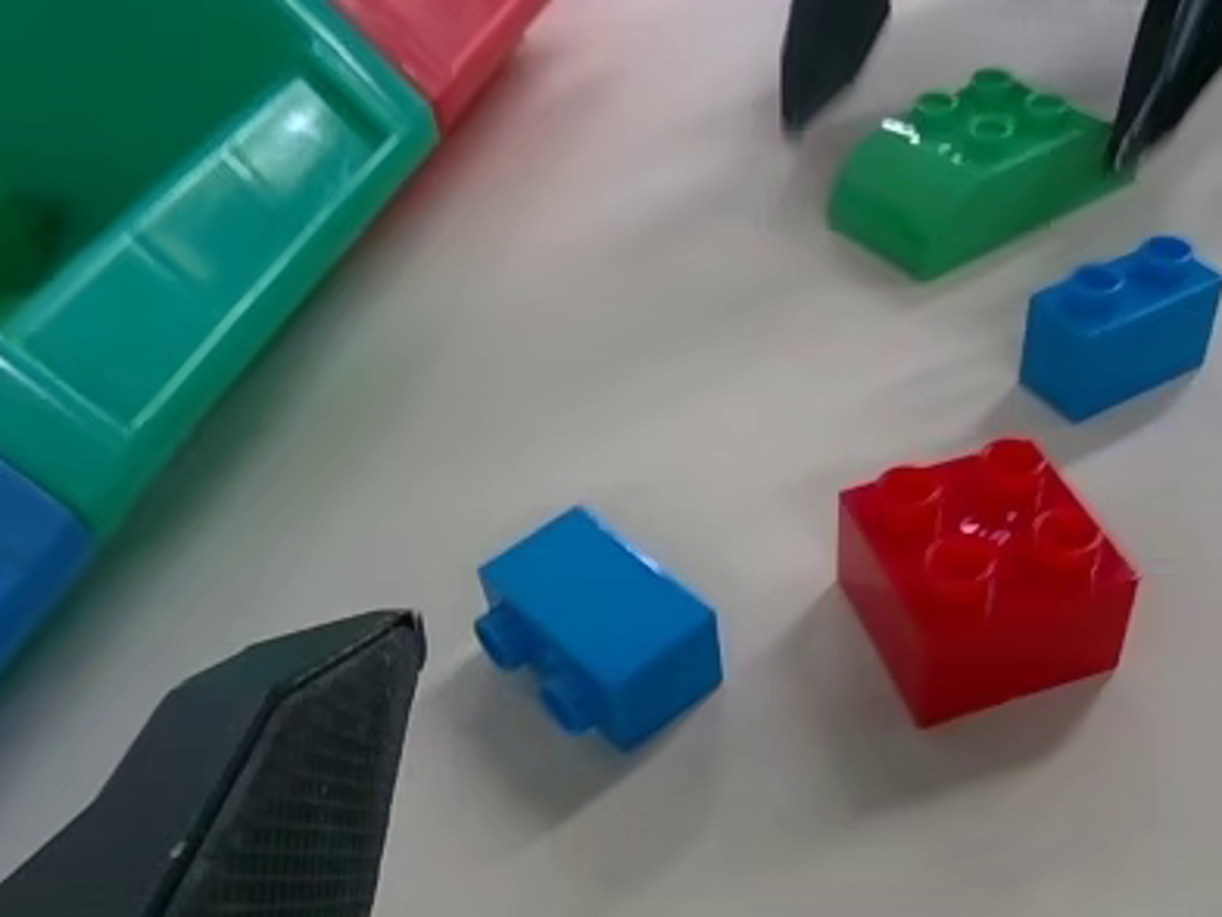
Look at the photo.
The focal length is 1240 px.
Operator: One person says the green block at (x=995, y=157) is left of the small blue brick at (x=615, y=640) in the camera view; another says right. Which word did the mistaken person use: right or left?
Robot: left
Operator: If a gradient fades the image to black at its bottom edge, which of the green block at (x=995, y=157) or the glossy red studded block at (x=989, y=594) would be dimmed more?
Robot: the glossy red studded block
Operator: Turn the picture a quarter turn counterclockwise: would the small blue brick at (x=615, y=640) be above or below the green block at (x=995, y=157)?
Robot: below
